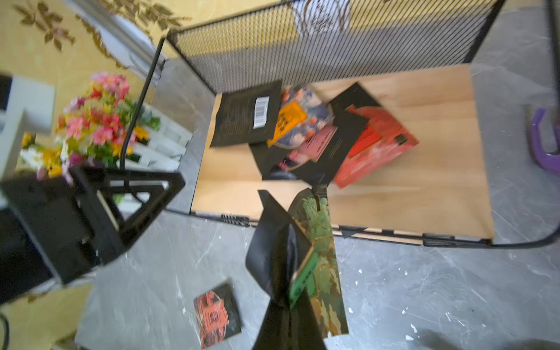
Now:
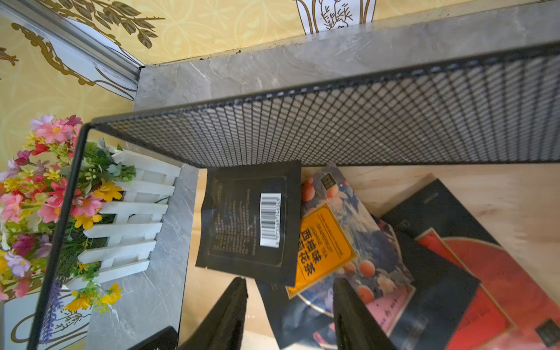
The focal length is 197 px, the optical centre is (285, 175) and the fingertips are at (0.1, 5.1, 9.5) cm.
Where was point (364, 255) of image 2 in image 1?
[312, 115]
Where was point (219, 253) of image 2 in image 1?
[226, 137]
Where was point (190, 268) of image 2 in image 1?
[205, 154]
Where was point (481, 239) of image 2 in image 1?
[375, 106]
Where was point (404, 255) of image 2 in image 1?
[334, 114]
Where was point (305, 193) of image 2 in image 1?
[284, 98]
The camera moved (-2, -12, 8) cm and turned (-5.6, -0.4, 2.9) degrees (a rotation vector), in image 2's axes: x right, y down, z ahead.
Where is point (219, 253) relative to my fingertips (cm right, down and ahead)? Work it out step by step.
Same point in image 1: (226, 137)
Lens distortion: small
Corrected for the turn = (226, 137) rotated by (5.6, 0.4, -2.9) degrees = (224, 120)
Parallax in y = 120 - 253 = -133 px
Pixels from centre = 120 - 175 = -55 px
Depth = (focal length * move down - pixels from centre * move ahead) / parallax = (197 * (-12) - (-55) * 8) / (-133) = (-2364 - (-440)) / (-133) = -1924 / (-133) = 14.5 cm
Right of the camera ≈ -4.8 cm
Down from the camera ≈ 5.3 cm
Offset = (right, down, depth) - fingertips = (-4.8, 5.3, 14.5) - (0.1, 5.1, 9.5) = (-4.9, 0.2, 5.0) cm
Would the fingertips close on that exact spot? no
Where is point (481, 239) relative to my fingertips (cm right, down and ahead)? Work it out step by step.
Same point in image 1: (375, 106)
Lens distortion: small, but non-square pixels can throw off triangulation
Depth ≈ 10.7 cm
Right of the camera ≈ 10.7 cm
Down from the camera ≈ 3.2 cm
Offset = (right, down, depth) - fingertips = (10.7, 3.2, 10.7) - (0.1, 5.1, 9.5) = (10.6, -1.9, 1.2) cm
Would the fingertips close on that exact spot? no
